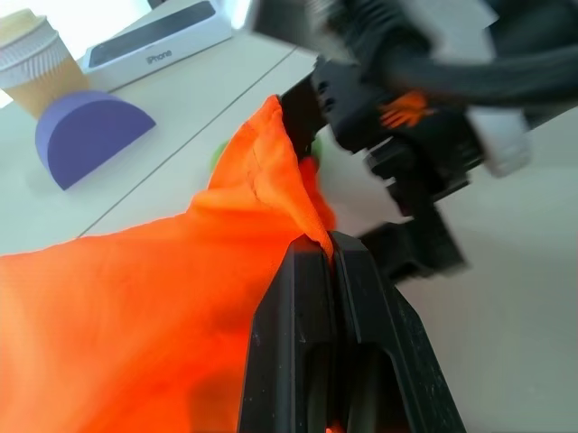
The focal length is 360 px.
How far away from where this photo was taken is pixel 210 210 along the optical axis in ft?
0.556

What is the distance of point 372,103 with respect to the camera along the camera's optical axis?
10.9cm

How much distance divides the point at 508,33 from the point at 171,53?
39.2 cm

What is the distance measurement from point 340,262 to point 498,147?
2.39 inches

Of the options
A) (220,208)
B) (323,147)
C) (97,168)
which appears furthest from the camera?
(97,168)

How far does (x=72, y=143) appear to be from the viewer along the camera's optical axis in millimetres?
285

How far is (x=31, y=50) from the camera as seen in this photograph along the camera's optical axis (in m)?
0.289

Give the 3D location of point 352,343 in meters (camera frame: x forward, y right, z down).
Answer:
(0.061, 0.011, 0.022)

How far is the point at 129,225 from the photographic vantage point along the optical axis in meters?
0.233

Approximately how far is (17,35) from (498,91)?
0.359 m

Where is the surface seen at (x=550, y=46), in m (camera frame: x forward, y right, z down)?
(0.091, 0.067, -0.045)

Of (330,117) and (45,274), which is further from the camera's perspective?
(45,274)

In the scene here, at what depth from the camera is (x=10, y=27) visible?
11.43 inches

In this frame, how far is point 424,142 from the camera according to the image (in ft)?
0.354

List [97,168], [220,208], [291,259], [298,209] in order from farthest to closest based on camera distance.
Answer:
[97,168], [220,208], [298,209], [291,259]

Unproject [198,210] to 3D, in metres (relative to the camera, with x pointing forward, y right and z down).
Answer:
(0.178, -0.046, -0.004)

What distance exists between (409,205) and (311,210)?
3.5cm

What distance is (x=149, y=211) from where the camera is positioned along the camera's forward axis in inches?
9.38

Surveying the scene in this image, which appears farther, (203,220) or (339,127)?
(203,220)

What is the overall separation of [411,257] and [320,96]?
0.063m

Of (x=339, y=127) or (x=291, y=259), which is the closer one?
(x=291, y=259)

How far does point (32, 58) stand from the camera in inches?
11.42

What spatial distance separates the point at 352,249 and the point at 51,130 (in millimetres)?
291
